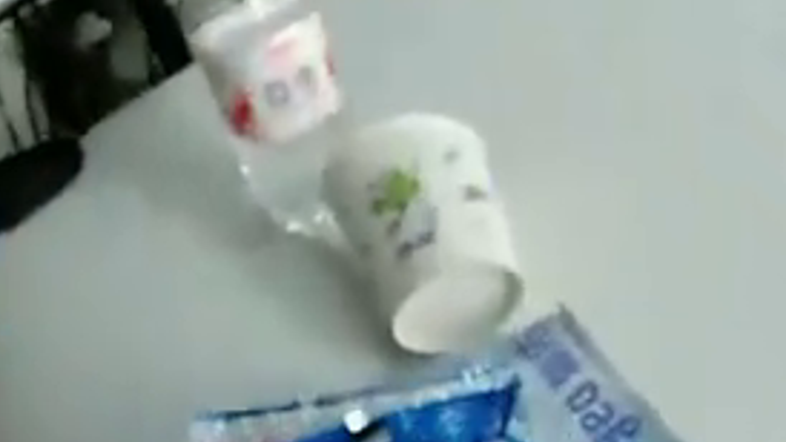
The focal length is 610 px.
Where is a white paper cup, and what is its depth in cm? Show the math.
Pixel: (411, 190)
Edge pixels: (365, 266), (498, 199)
Span in the image = sqrt((498 - 365)^2 + (266 - 199)^2) = 149 px
Physical span: about 5.8 cm
Distance = focal length * physical span / span in the image = 610 * 5.8 / 149 = 23.7 cm
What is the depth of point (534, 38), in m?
0.406
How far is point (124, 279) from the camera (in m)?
0.330
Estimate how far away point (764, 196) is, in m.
0.241
